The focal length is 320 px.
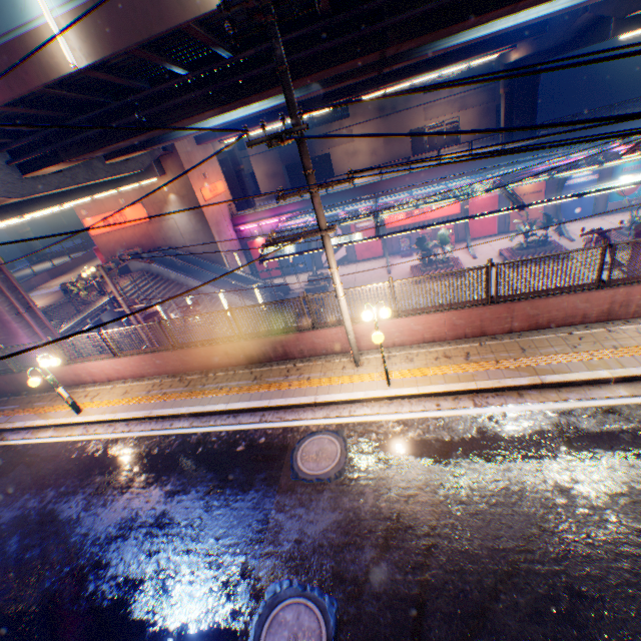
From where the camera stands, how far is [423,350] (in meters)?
9.43

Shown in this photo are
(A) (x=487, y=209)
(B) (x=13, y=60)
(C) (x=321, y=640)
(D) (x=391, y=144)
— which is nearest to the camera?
(C) (x=321, y=640)

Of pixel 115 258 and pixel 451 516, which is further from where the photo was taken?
pixel 115 258

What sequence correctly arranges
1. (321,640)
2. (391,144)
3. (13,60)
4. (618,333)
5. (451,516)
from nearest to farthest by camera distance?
(321,640) < (451,516) < (618,333) < (13,60) < (391,144)

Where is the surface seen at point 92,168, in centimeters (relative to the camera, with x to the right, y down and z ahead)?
(-1294, -862, 1820)

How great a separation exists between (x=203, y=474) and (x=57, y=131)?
14.9 m

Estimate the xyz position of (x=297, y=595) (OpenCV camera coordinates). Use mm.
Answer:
(-374, 4557, 5312)

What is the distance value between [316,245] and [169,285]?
1436 cm

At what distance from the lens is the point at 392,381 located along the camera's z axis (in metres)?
8.67

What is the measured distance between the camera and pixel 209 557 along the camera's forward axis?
6.19m

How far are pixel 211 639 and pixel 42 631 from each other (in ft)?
11.4

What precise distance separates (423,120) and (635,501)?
48.7m

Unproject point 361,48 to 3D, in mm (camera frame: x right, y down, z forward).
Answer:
(1349, -9041, 10656)

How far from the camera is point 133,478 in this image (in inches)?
330

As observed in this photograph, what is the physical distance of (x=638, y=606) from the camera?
167 inches

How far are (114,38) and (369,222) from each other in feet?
79.4

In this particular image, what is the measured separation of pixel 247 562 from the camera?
19.5ft

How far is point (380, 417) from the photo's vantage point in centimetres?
801

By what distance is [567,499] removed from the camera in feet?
18.0

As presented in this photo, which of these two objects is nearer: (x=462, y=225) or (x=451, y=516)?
(x=451, y=516)

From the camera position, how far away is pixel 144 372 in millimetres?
12000

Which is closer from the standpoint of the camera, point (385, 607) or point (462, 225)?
point (385, 607)

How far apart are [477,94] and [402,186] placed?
80.1ft
